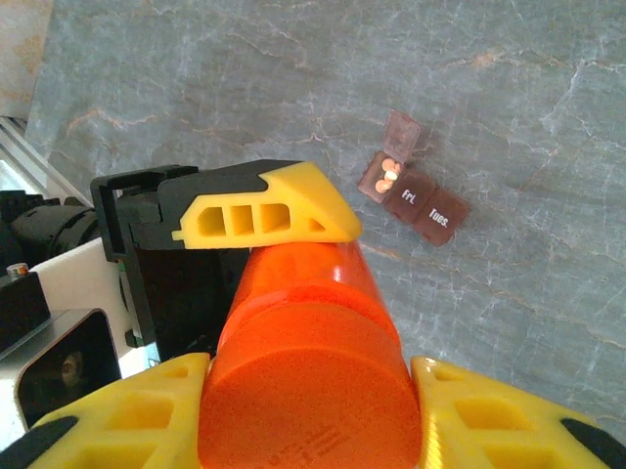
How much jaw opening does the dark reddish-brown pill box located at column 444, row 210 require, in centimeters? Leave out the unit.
2.9

